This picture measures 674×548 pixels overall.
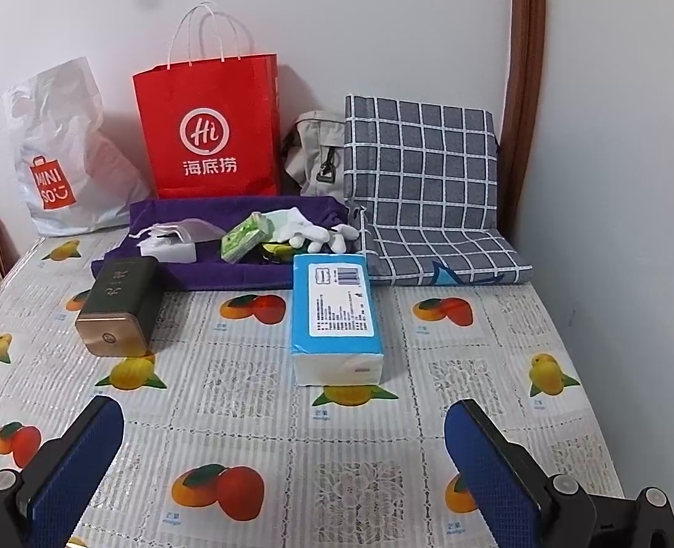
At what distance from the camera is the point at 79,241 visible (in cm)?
57.9

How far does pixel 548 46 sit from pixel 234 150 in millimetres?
640

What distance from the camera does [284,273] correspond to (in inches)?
19.16

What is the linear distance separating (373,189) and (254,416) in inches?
15.15

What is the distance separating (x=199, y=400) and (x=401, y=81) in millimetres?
656

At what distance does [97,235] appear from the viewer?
23.35 inches

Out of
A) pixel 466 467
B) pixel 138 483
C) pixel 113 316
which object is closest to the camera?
pixel 466 467

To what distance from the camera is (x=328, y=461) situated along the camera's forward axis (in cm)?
31.6

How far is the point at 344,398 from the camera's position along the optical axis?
0.373m

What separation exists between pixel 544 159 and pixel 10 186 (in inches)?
47.97

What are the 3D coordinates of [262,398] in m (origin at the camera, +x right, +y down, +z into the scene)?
(-0.074, 0.126, 0.365)

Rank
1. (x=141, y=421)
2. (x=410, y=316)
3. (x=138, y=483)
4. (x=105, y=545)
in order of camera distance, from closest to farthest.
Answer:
(x=105, y=545) → (x=138, y=483) → (x=141, y=421) → (x=410, y=316)

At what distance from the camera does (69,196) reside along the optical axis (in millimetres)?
522

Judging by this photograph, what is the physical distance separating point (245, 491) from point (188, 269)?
0.969 ft

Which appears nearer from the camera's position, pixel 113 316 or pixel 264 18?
pixel 113 316

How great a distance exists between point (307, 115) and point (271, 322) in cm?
36.2

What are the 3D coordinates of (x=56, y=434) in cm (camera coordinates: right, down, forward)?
(-29.0, 17.0, 29.3)

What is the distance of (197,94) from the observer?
1.762ft

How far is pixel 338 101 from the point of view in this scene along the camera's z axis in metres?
0.686

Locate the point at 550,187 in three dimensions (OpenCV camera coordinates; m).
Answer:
(0.425, -0.171, 0.654)

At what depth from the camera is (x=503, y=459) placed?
79mm

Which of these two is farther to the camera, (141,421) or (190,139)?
(190,139)
